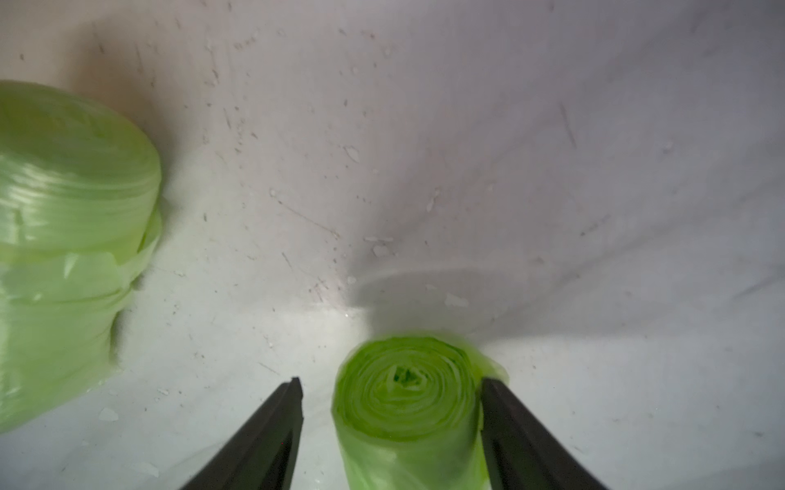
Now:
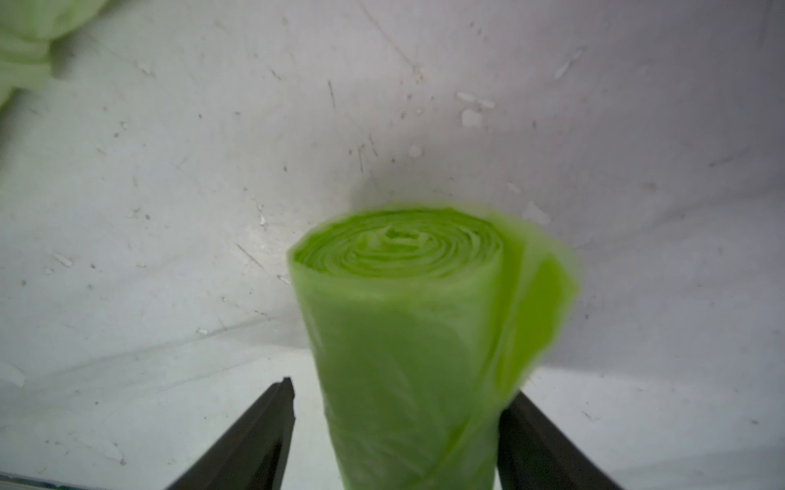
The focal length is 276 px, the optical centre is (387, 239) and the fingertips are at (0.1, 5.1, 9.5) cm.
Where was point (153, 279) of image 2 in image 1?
[215, 394]
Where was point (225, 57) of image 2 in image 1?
[220, 256]
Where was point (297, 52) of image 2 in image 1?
[259, 242]
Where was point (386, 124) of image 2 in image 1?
[326, 268]
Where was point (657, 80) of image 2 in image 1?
[505, 190]
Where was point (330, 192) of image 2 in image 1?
[306, 318]
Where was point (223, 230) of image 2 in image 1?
[248, 355]
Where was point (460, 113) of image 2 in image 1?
[372, 249]
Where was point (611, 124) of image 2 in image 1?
[484, 228]
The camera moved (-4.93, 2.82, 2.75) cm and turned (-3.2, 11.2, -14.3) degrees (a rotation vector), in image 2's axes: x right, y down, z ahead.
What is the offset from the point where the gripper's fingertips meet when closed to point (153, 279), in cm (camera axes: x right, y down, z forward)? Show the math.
Match in image 1: (215, 394)
Lens distortion: small, but non-square pixels can throw off triangulation
Depth ≈ 10.6 cm
Right of the camera = (x - centre x) * depth / focal length = (153 - 387) * 10.6 / 276 = -9.0 cm
Down from the camera = (y - centre y) * depth / focal length = (279 - 239) * 10.6 / 276 = 1.5 cm
Offset = (right, down, depth) - fingertips = (-9.0, 1.5, 10.6) - (0.1, 5.1, 9.5) = (-9.1, -3.6, 1.1) cm
Between the fingers? no
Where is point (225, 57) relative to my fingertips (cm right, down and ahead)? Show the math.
Match in image 1: (220, 256)
Lens distortion: small, but non-square pixels can throw off triangulation
Depth ≈ 7.9 cm
Right of the camera ≈ -4.7 cm
Down from the camera ≈ -4.9 cm
Offset = (right, down, depth) - fingertips = (-4.7, -4.9, 7.9) - (0.1, 5.1, 9.5) = (-4.8, -10.0, -1.6) cm
Between the fingers? no
